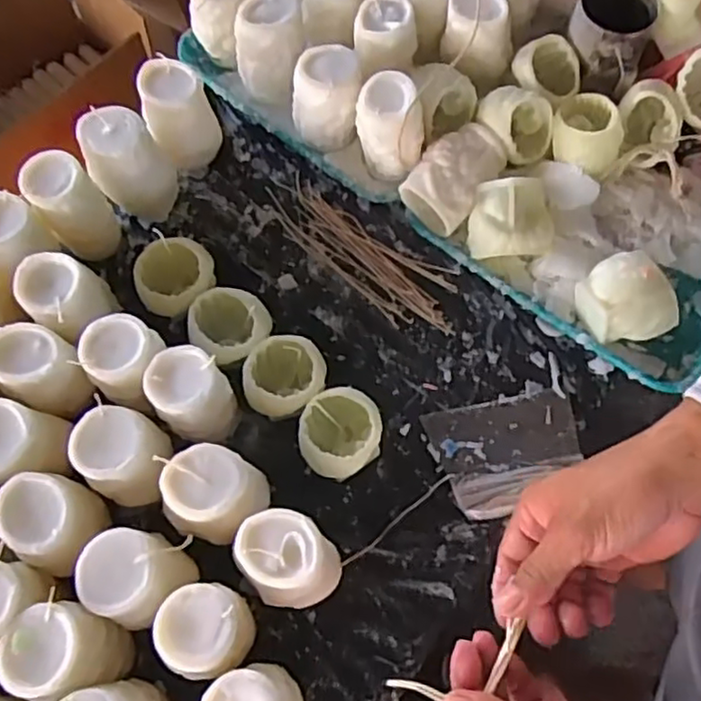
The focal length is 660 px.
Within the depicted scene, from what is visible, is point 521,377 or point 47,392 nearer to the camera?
point 47,392

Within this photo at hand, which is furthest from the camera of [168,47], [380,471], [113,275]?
[168,47]

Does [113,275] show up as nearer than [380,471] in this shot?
No

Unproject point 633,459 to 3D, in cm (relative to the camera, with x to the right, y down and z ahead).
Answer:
(15.9, 6.1, 37.1)

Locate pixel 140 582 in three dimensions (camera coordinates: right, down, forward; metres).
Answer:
(-0.154, 0.170, 0.484)

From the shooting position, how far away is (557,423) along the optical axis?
2.013 feet

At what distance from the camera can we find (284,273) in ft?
2.284

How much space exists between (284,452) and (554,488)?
300mm

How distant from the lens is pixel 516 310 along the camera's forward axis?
2.172ft

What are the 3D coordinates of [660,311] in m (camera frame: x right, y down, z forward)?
(0.285, -0.036, 0.607)

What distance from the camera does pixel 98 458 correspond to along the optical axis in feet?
1.703

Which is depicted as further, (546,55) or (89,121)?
(546,55)

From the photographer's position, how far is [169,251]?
0.632 meters

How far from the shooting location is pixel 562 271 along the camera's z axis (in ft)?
2.147

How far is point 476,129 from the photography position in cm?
67.5

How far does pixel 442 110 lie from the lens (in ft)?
2.345

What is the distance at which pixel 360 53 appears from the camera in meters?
0.675

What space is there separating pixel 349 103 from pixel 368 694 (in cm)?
55.0

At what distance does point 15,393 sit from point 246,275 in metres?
0.251

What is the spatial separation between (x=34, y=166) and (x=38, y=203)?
38 mm

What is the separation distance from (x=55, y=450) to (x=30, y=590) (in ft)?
0.381

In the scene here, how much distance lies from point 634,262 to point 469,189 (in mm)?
172

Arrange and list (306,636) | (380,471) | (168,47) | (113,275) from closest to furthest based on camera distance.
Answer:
(306,636) < (380,471) < (113,275) < (168,47)
